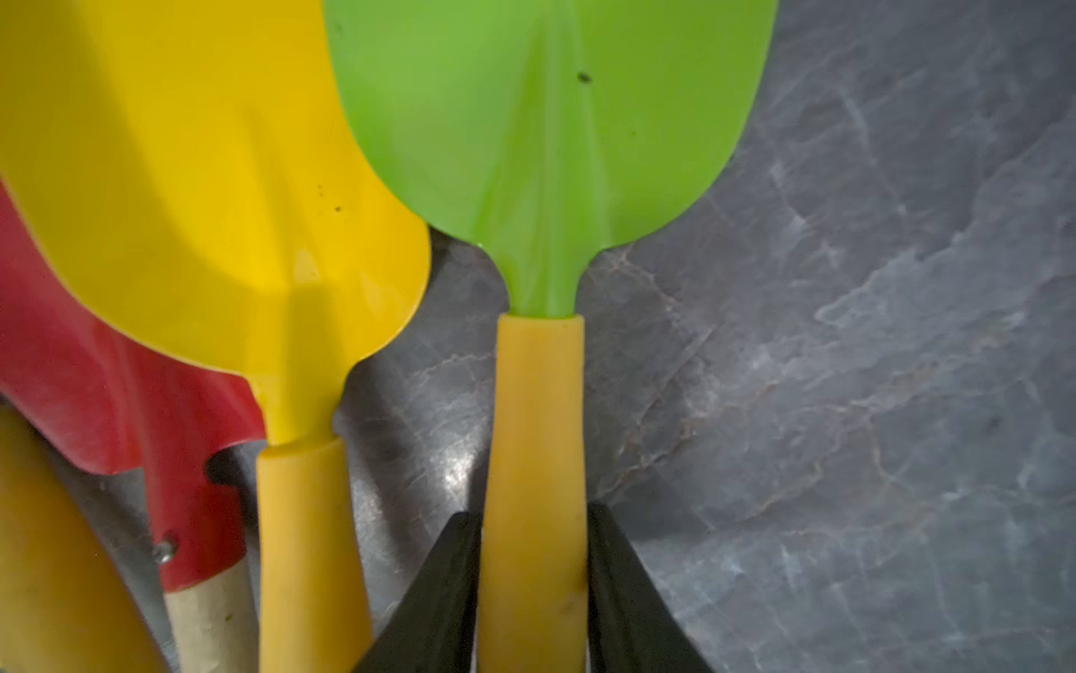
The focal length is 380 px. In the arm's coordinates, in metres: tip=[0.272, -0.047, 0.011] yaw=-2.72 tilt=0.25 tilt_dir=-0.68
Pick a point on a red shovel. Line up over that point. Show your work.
Red shovel: at (87, 378)
Where the gripper would land: (532, 540)
Error right in the image ≈ -0.124 m
Error up in the image ≈ 0.033 m
Image right, in the arm's axes = (cos(yaw), sin(yaw)) = (cos(-2.72), sin(-2.72)) = (-0.912, -0.409)
Image up, in the arm's axes = (-sin(yaw), cos(yaw)) = (0.409, -0.912)
Move = error right * image right + error up * image up = -0.124 * (-0.912, -0.409) + 0.033 * (0.409, -0.912) = (0.127, 0.021) m
Goal = tip + move = (0.272, -0.047) + (0.127, 0.021) = (0.399, -0.026) m
Distance to move = sqrt(0.127^2 + 0.021^2) = 0.129 m
Already lined up (within 0.02 m)? 0.129 >= 0.02, so no
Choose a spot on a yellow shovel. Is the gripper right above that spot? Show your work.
Yellow shovel: at (204, 175)
Where the gripper would land: (532, 540)
Error right in the image ≈ -0.070 m
Error up in the image ≈ 0.081 m
Image right, in the arm's axes = (cos(yaw), sin(yaw)) = (cos(-2.72), sin(-2.72)) = (-0.912, -0.409)
Image up, in the arm's axes = (-sin(yaw), cos(yaw)) = (0.409, -0.912)
Move = error right * image right + error up * image up = -0.070 * (-0.912, -0.409) + 0.081 * (0.409, -0.912) = (0.097, -0.045) m
Goal = tip + move = (0.272, -0.047) + (0.097, -0.045) = (0.369, -0.092) m
Distance to move = sqrt(0.097^2 + (-0.045)^2) = 0.107 m
Lined up (within 0.02 m)? 0.107 >= 0.02, so no
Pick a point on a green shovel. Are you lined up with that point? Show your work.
Green shovel: at (547, 128)
Where the gripper would land: (532, 540)
Error right in the image ≈ 0.003 m
Error up in the image ≈ 0.089 m
Image right, in the arm's axes = (cos(yaw), sin(yaw)) = (cos(-2.72), sin(-2.72)) = (-0.912, -0.409)
Image up, in the arm's axes = (-sin(yaw), cos(yaw)) = (0.409, -0.912)
Move = error right * image right + error up * image up = 0.003 * (-0.912, -0.409) + 0.089 * (0.409, -0.912) = (0.034, -0.082) m
Goal = tip + move = (0.272, -0.047) + (0.034, -0.082) = (0.306, -0.129) m
Distance to move = sqrt(0.034^2 + (-0.082)^2) = 0.089 m
Lined up (within 0.02 m)? 0.089 >= 0.02, so no
